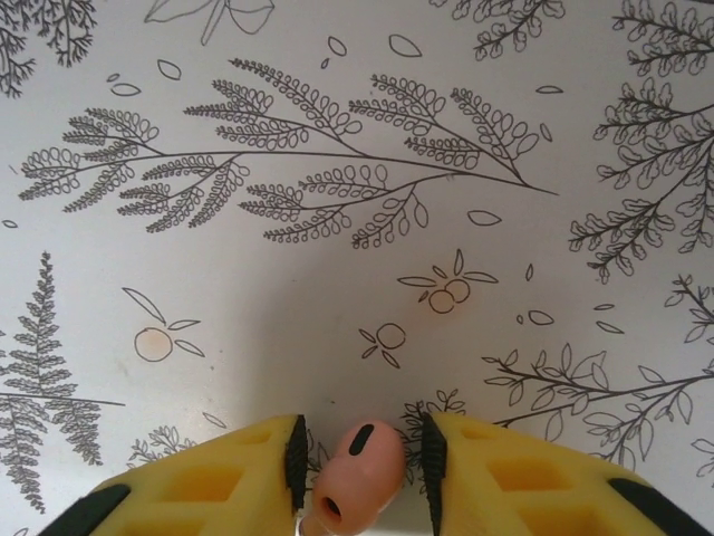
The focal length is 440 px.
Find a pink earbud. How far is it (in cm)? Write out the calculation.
Pixel: (360, 480)
Edge pixels: (325, 466), (386, 506)
Size in pixels = √((386 − 325)² + (506 − 466)²) = 73 px
True size ≈ 1.4 cm
Depth = focal length × true size / size in pixels = 440 × 1.4 / 73 = 8.4 cm
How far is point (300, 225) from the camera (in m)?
0.090
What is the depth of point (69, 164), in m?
0.092
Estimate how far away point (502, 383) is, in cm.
9.1
